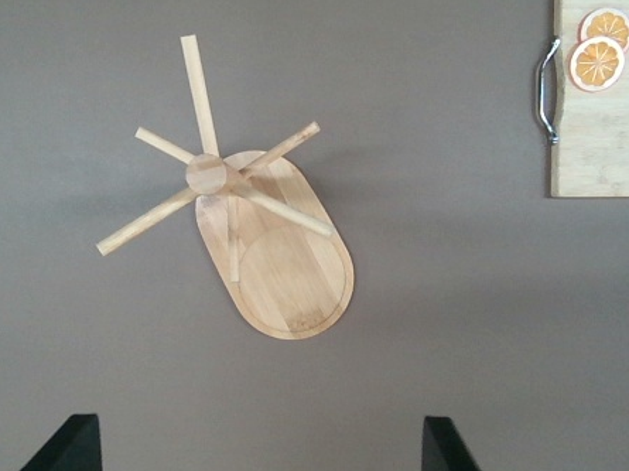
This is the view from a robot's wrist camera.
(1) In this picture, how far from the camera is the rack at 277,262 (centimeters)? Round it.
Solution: 61 cm.
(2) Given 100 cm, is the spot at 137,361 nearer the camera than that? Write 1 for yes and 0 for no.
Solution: 1
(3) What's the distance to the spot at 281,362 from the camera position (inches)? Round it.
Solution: 25 in.
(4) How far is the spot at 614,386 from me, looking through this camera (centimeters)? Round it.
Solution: 65 cm.
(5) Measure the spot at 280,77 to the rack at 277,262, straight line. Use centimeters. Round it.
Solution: 20 cm.
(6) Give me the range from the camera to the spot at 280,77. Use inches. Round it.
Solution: 24 in.
